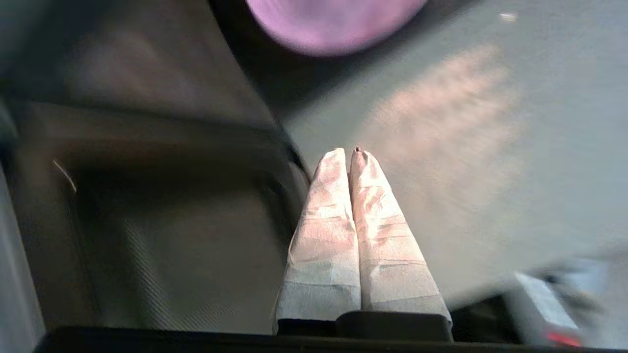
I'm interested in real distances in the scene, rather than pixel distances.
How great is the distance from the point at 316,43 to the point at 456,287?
11.03 inches

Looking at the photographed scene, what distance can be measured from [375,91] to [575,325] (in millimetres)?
291

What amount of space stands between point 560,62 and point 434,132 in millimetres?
116

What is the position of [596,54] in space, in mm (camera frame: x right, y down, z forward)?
(231, -101, 258)

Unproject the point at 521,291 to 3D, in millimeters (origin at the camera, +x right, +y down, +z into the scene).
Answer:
(195, 109, 298)

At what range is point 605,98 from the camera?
0.258 metres

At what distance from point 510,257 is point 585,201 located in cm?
7.8

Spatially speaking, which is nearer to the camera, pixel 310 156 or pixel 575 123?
pixel 575 123

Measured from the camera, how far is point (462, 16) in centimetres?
29.6

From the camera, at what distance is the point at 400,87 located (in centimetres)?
33.6

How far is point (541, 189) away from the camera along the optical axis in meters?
0.283

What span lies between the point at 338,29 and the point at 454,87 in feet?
0.419

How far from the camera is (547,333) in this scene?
0.962 ft

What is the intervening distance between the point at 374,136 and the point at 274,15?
6.43 inches

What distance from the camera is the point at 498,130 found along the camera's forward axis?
0.296m

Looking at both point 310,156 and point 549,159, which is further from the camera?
point 310,156

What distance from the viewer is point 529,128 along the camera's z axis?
0.932 ft

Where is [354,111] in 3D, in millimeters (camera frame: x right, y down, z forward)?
(44, -75, 356)

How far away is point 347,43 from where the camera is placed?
0.967ft

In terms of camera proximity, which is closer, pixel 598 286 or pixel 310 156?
pixel 598 286

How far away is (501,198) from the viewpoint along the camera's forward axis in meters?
0.297
